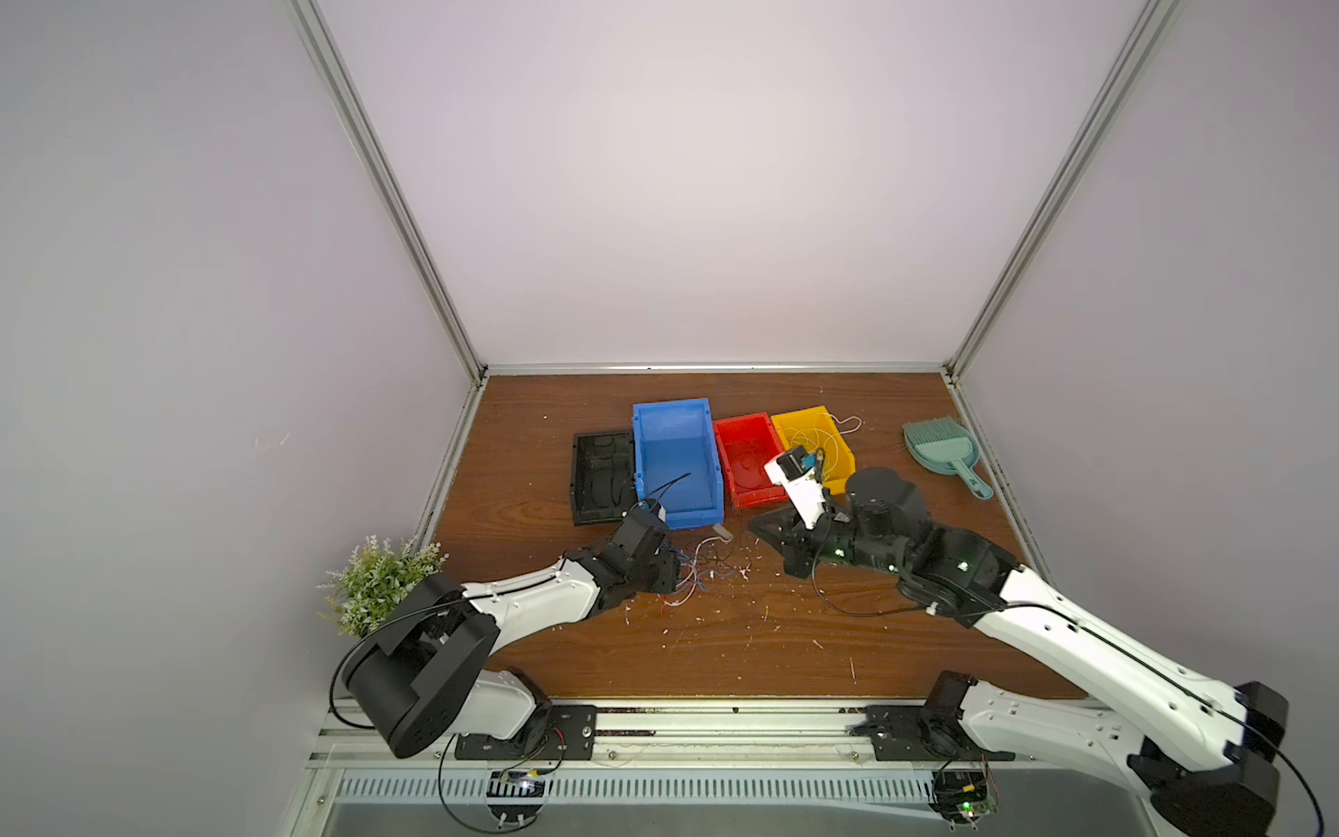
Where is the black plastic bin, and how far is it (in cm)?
(604, 464), 106.7 cm
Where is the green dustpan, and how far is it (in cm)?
(932, 442), 108.4 cm
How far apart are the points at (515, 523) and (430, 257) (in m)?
0.571
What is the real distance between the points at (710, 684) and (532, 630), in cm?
37.9
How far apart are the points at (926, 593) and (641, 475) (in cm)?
53.0
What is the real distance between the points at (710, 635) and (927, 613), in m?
0.448
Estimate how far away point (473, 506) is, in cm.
101.8
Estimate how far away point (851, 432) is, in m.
0.997
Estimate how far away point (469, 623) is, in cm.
45.2
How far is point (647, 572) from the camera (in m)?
0.772
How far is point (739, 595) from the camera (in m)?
0.882
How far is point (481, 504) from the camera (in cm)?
102.4
